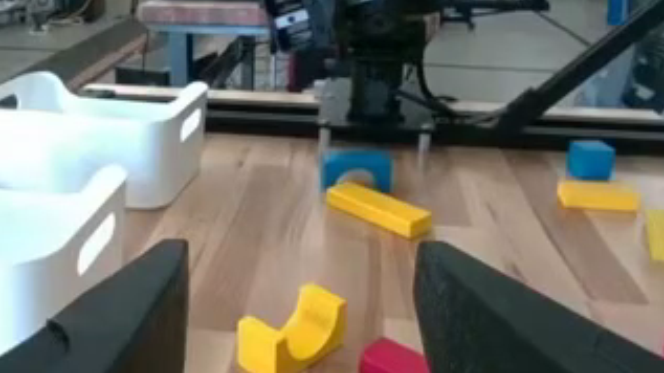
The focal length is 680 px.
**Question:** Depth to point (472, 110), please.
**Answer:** approx. 77.9 centimetres

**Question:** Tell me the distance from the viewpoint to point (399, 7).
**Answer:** approx. 58.5 centimetres

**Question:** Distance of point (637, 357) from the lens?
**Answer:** approx. 7.4 centimetres

